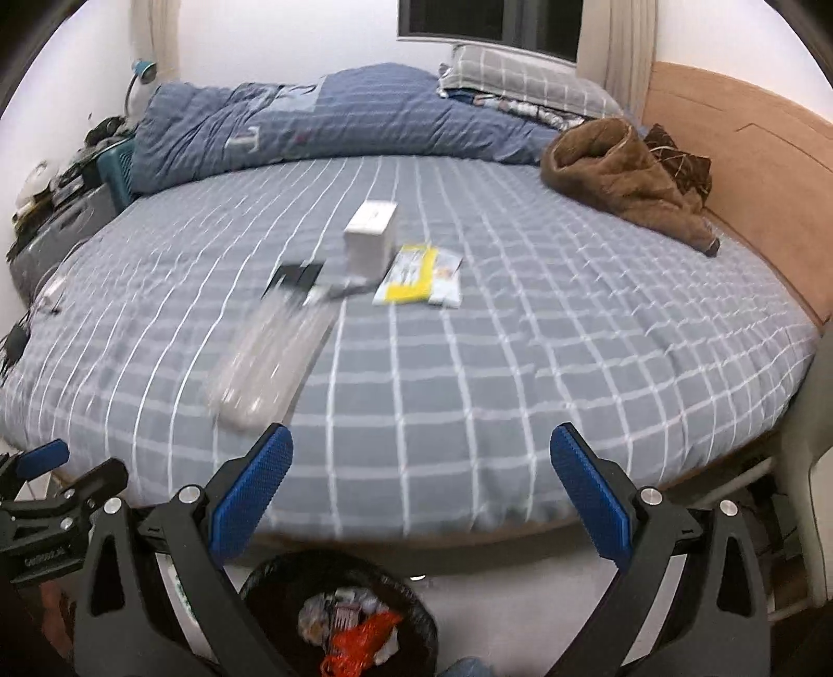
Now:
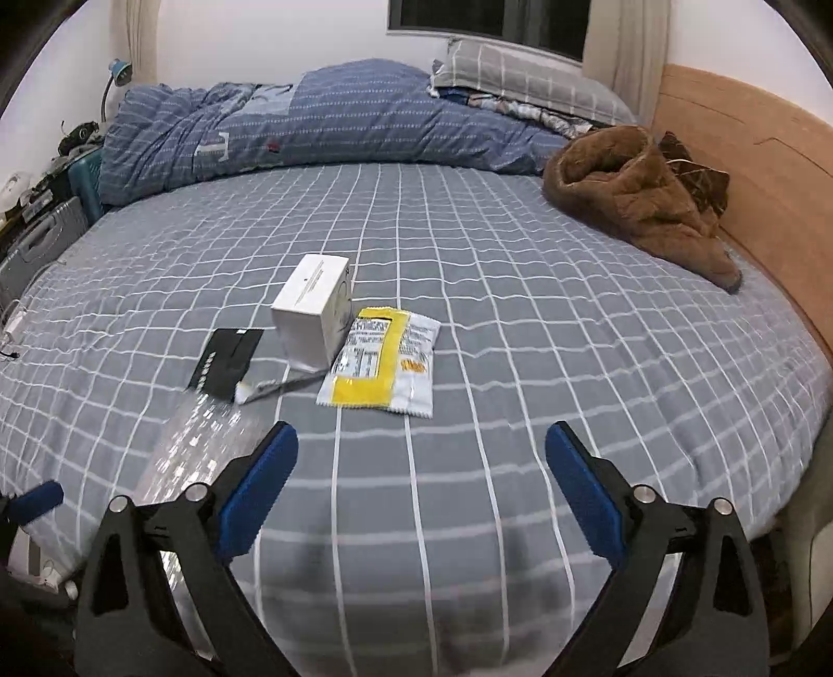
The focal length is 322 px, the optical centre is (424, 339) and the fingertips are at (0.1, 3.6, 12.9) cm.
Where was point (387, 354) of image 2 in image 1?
[425, 268]
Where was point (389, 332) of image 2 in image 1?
[425, 257]
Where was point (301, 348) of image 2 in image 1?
[362, 263]
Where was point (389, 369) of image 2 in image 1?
[427, 277]
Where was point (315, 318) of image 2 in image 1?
[377, 238]
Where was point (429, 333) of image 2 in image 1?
[455, 259]
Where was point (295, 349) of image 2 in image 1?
[358, 264]
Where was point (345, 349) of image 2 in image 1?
[393, 269]
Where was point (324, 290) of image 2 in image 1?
[382, 221]
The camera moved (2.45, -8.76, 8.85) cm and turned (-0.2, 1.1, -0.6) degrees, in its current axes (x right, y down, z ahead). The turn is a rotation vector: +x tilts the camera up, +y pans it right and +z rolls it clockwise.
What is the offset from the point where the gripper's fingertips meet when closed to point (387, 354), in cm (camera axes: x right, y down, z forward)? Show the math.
In image 1: (425, 268)
Lens distortion: small
Corrected for the turn = (425, 268) rotated by (0.2, -1.1, 0.6) degrees = (420, 267)
Shift in y = 267 − 354 = -87 px
Pixels from centre = 267 − 339 = -72 px
Depth = (focal length × move down − pixels from centre × move ahead) ÷ shift = (322 × (-8.76) − (-72) × 8.85) ÷ (-87) = (-2820.72 − (-637.2)) ÷ (-87) = -2183.52 ÷ (-87) = 25.1 cm
Right of the camera = (x − centre x) × depth ÷ focal length = (387 − 424) × 25.1 ÷ 322 = -2.9 cm
Down from the camera = (y − centre y) × depth ÷ focal length = (354 − 339) × 25.1 ÷ 322 = 1.2 cm
Offset = (right, down, depth) − fingertips = (-2.9, 1.2, 25.1) − (0.1, 3.6, 12.9) = (-3.0, -2.4, 12.2) cm
Between the fingers? no
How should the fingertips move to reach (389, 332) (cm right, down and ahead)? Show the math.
In image 1: (425, 257)
Lens distortion: small
Corrected for the turn = (425, 257) rotated by (0.2, -1.1, 0.6) degrees = (420, 256)
Shift in y = 256 − 332 = -76 px
Pixels from centre = 256 − 339 = -83 px
Depth = (focal length × move down − pixels from centre × move ahead) ÷ shift = (322 × (-8.76) − (-83) × 8.85) ÷ (-76) = (-2820.72 − (-734.55)) ÷ (-76) = -2086.17 ÷ (-76) = 27.4 cm
Right of the camera = (x − centre x) × depth ÷ focal length = (389 − 424) × 27.4 ÷ 322 = -3.0 cm
Down from the camera = (y − centre y) × depth ÷ focal length = (332 − 339) × 27.4 ÷ 322 = -0.6 cm
Offset = (right, down, depth) − fingertips = (-3.0, -0.6, 27.4) − (0.1, 3.6, 12.9) = (-3.1, -4.2, 14.5) cm
Between the fingers? no
